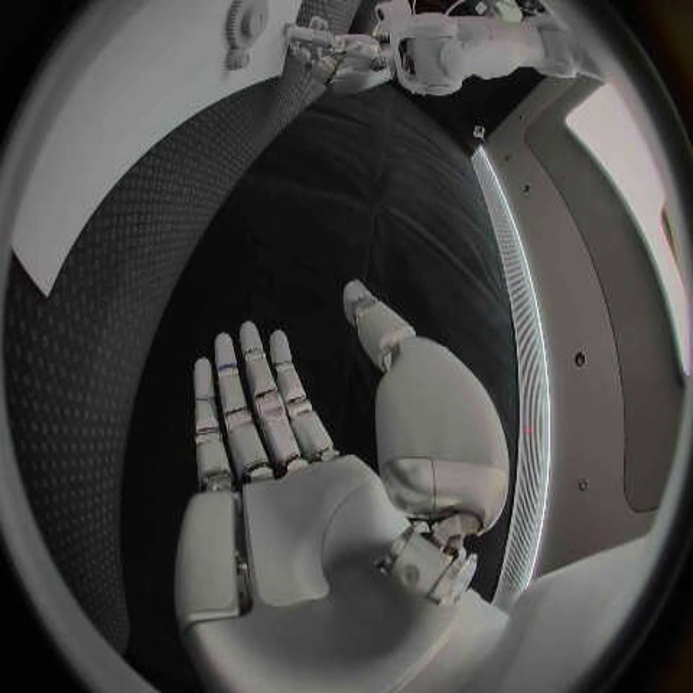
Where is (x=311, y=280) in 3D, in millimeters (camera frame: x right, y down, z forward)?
(-107, -190, 681)

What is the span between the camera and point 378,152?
3.200 ft

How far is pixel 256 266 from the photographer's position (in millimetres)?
622

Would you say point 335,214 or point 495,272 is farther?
point 495,272

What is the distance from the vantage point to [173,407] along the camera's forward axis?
14.49 inches

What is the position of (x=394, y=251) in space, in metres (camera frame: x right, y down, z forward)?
(0.249, -0.353, 0.846)

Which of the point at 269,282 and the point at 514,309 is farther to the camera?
the point at 514,309

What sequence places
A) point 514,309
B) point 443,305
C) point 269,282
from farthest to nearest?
point 514,309 → point 443,305 → point 269,282

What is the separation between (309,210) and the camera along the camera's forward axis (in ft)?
2.412

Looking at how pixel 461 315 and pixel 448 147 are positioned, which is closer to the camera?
pixel 461 315

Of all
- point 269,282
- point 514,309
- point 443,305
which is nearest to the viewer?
point 269,282

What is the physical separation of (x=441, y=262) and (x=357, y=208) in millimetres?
512

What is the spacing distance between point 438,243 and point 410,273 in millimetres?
330

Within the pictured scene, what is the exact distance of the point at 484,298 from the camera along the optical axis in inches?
41.77

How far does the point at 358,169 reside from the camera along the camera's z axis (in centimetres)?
88.1

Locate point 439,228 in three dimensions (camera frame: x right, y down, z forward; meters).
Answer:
(0.596, -0.574, 1.014)

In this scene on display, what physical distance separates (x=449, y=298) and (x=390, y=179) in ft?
2.084

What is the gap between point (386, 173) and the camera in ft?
3.111

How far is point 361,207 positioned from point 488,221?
1.423 metres

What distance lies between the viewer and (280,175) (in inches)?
28.45

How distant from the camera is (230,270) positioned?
57.2cm

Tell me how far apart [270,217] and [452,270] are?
3.154ft

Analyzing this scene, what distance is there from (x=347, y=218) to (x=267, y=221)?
339 mm
